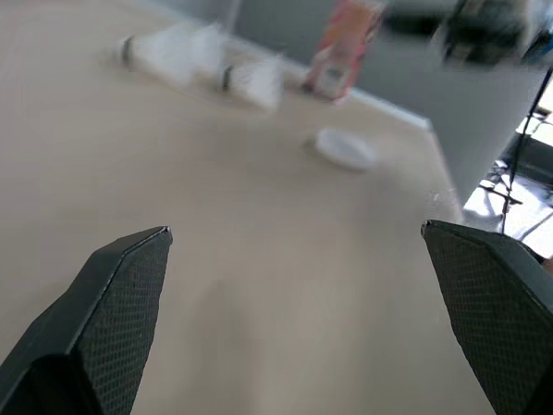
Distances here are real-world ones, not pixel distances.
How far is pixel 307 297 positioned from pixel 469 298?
0.352 ft

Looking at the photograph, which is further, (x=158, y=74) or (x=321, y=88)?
(x=321, y=88)

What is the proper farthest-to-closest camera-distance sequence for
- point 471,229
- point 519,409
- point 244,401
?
point 244,401, point 471,229, point 519,409

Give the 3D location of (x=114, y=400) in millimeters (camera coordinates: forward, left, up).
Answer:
(64, 29, -34)

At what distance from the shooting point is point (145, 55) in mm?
361

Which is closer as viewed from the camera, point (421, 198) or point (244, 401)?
point (244, 401)

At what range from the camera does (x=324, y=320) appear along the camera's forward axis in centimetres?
17.0

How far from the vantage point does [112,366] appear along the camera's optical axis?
0.064m

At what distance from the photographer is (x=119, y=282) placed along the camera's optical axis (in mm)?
70

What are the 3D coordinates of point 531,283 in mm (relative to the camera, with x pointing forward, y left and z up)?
(64, -45, -14)

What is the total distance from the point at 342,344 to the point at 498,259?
105 mm

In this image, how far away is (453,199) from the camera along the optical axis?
383 millimetres

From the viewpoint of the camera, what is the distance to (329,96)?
1.800 feet

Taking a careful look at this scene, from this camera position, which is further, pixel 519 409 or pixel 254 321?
pixel 254 321

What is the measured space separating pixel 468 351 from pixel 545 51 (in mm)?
372

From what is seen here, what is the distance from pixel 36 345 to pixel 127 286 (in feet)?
0.061

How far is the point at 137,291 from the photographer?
77 millimetres

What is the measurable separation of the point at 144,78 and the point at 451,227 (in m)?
0.348

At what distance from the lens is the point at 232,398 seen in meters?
0.122

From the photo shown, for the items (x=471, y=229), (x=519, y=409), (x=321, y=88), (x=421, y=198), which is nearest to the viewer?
(x=519, y=409)

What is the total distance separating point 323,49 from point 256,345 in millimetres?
490

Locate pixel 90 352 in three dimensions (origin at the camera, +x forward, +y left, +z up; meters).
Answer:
(0.059, 0.030, -0.023)

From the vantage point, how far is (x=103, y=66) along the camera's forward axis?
1.148ft
